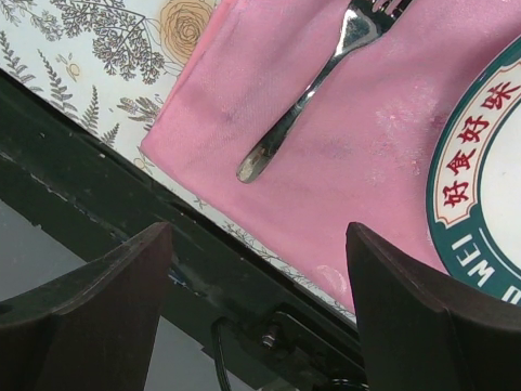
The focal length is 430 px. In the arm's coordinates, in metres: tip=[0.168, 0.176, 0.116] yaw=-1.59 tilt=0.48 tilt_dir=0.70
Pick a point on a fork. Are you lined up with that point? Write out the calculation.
Fork: at (370, 15)
Going straight down, the gripper lands at: (320, 125)
Error right in the image ≈ 0.021 m
Error up in the image ≈ 0.058 m
Image right, in the arm's axes = (cos(yaw), sin(yaw)) = (cos(-1.59), sin(-1.59)) = (-0.019, -1.000)
Image up, in the arm's axes = (-sin(yaw), cos(yaw)) = (1.000, -0.019)
Move = error right × image right + error up × image up = 0.021 × (-0.019, -1.000) + 0.058 × (1.000, -0.019) = (0.058, -0.022) m
New position = tip + move = (0.168, 0.176) + (0.058, -0.022) = (0.226, 0.154) m
Length of the move = √(0.058² + (-0.022)²) = 0.062 m
Lined up (within 0.02 m)? 0.062 ≥ 0.02, so no
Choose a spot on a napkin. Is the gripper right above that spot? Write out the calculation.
Napkin: at (353, 160)
Going straight down, the gripper lands at: (320, 125)
Error right in the image ≈ 0.020 m
Error up in the image ≈ -0.019 m
Image right, in the arm's axes = (cos(yaw), sin(yaw)) = (cos(-1.59), sin(-1.59)) = (-0.019, -1.000)
Image up, in the arm's axes = (-sin(yaw), cos(yaw)) = (1.000, -0.019)
Move = error right × image right + error up × image up = 0.020 × (-0.019, -1.000) + (-0.019) × (1.000, -0.019) = (-0.019, -0.020) m
New position = tip + move = (0.168, 0.176) + (-0.019, -0.020) = (0.149, 0.156) m
Length of the move = √((-0.019)² + (-0.020)²) = 0.028 m
Lined up (within 0.02 m)? 0.028 ≥ 0.02, so no
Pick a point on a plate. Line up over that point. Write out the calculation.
Plate: at (517, 182)
Going straight down, the gripper lands at: (320, 125)
Error right in the image ≈ 0.100 m
Error up in the image ≈ -0.015 m
Image right, in the arm's axes = (cos(yaw), sin(yaw)) = (cos(-1.59), sin(-1.59)) = (-0.019, -1.000)
Image up, in the arm's axes = (-sin(yaw), cos(yaw)) = (1.000, -0.019)
Move = error right × image right + error up × image up = 0.100 × (-0.019, -1.000) + (-0.015) × (1.000, -0.019) = (-0.017, -0.100) m
New position = tip + move = (0.168, 0.176) + (-0.017, -0.100) = (0.151, 0.076) m
Length of the move = √((-0.017)² + (-0.100)²) = 0.101 m
Already lined up (within 0.02 m)? 0.101 ≥ 0.02, so no
